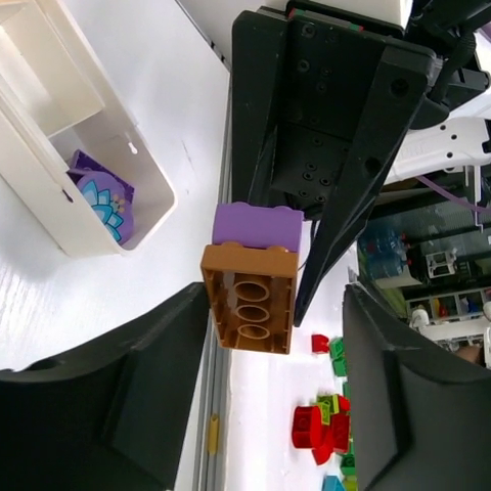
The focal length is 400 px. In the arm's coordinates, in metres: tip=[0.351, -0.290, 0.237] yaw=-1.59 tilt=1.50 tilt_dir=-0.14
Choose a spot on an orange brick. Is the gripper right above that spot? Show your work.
Orange brick: at (252, 297)
Going straight down, the gripper lands at: (264, 295)
Gap right in the image ≈ -0.007 m
Gap up in the image ≈ -0.003 m
Image right, in the arm's axes = (cos(yaw), sin(yaw)) = (cos(-1.59), sin(-1.59)) = (-0.019, -1.000)
Image up, in the arm's axes = (-sin(yaw), cos(yaw)) = (1.000, -0.019)
Move = gap right × image right + gap up × image up = -0.007 × (-0.019, -1.000) + (-0.003) × (1.000, -0.019) = (-0.003, 0.007) m
New position = tip + move = (0.351, -0.290) + (-0.003, 0.007) = (0.348, -0.283) m
Length of the move = √((-0.003)² + 0.007²) = 0.008 m
Lined up (within 0.02 m)? 0.008 < 0.02, so yes
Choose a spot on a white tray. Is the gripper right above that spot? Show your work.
White tray: at (86, 230)
Going straight down, the gripper lands at: (264, 295)
Gap right in the image ≈ 0.027 m, after correcting for the viewing angle (in raw pixels, the point is left of the landing spot)
Gap up in the image ≈ 0.103 m
Image right, in the arm's axes = (cos(yaw), sin(yaw)) = (cos(-1.59), sin(-1.59)) = (-0.019, -1.000)
Image up, in the arm's axes = (-sin(yaw), cos(yaw)) = (1.000, -0.019)
Move = gap right × image right + gap up × image up = 0.027 × (-0.019, -1.000) + 0.103 × (1.000, -0.019) = (0.102, -0.029) m
New position = tip + move = (0.351, -0.290) + (0.102, -0.029) = (0.453, -0.319) m
Length of the move = √(0.102² + (-0.029)²) = 0.106 m
Lined up (within 0.02 m)? 0.106 ≥ 0.02, so no
